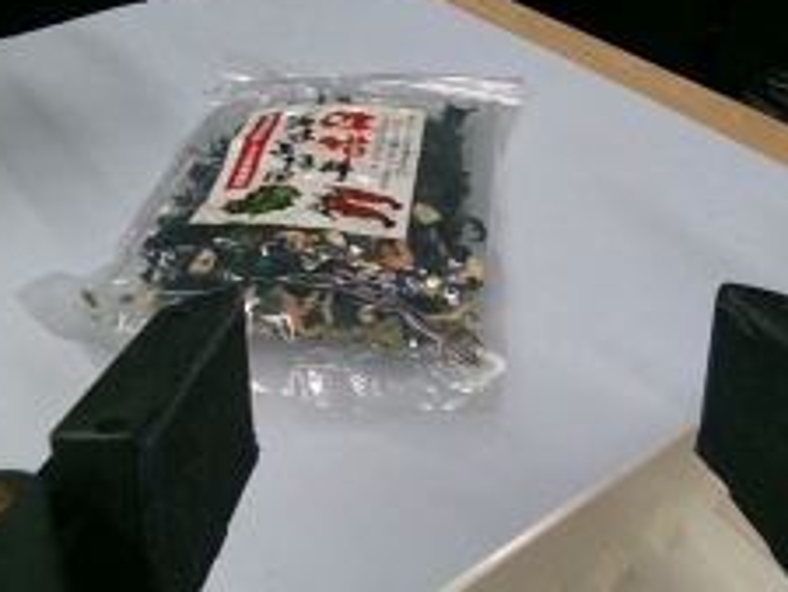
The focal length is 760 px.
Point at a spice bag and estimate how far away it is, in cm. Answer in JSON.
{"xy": [316, 204], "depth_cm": 35.5}
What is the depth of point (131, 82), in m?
0.502
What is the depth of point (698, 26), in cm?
156.7
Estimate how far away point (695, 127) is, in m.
0.457
